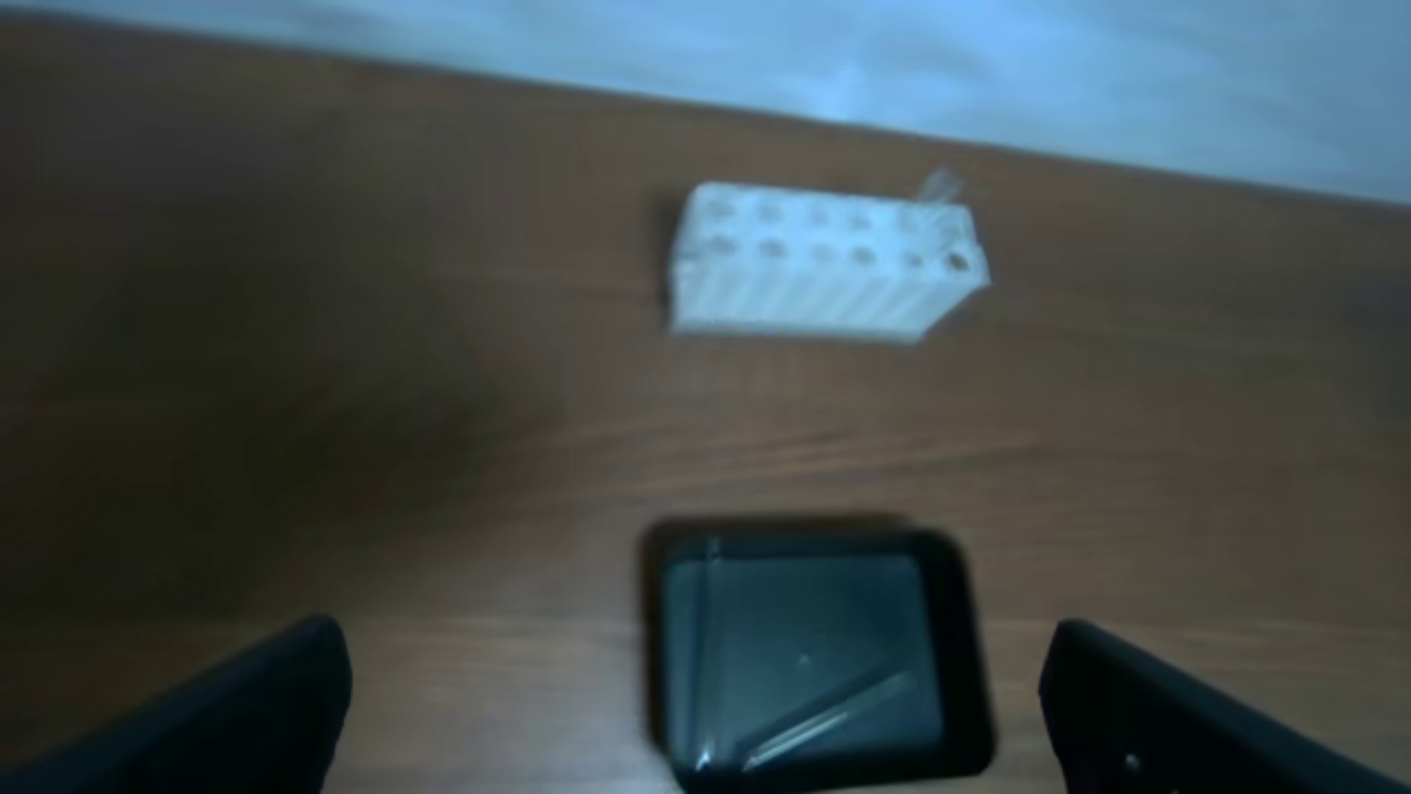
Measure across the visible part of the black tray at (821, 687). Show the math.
Actual size ≈ 19.5 cm
Edge pixels: (655, 657), (979, 650)
Size in the image = √((979 − 655)² + (657 − 650)²) = 324 px
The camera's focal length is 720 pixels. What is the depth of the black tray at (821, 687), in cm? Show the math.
Distance = focal length × actual size ÷ size in the image = 720 × 19.5 ÷ 324 = 43.3 cm
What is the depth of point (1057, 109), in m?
0.559
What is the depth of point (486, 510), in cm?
41.7
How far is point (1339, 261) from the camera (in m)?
0.650
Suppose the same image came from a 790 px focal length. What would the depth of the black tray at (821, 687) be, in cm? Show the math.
Distance = focal length × actual size ÷ size in the image = 790 × 19.5 ÷ 324 = 47.5 cm
